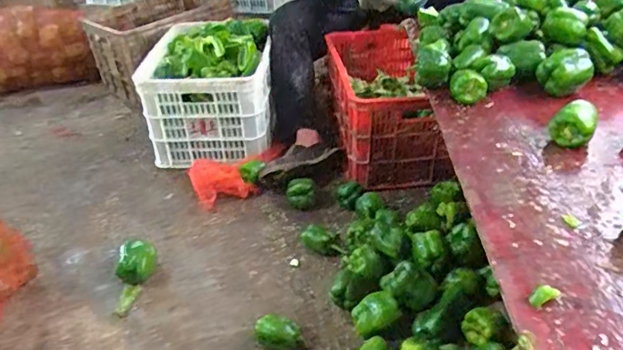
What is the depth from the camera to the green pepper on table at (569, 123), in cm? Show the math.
Edges: (547, 124), (597, 124)
Real span across the view ≈ 8.7 cm
Apparent span = 597 - 547 = 50 px
Focal length ≈ 510 px
Depth = focal length · real span / apparent span = 510 · 8.7 / 50 = 88.7 cm
